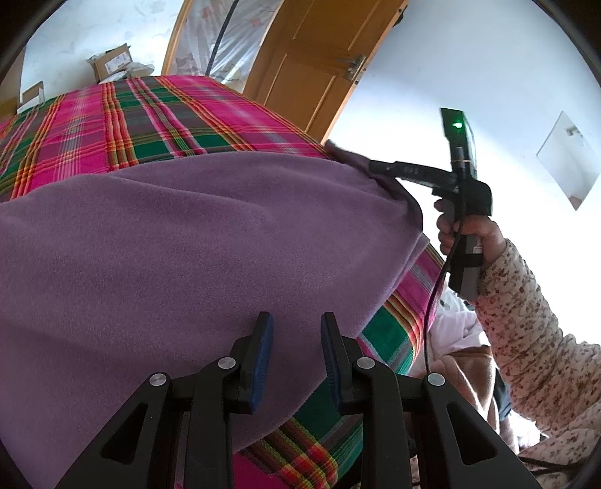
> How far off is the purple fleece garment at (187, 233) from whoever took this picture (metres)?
0.129
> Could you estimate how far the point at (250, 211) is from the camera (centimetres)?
16.0
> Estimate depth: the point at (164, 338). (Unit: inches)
3.7
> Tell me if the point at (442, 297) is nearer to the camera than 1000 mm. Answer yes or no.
Yes
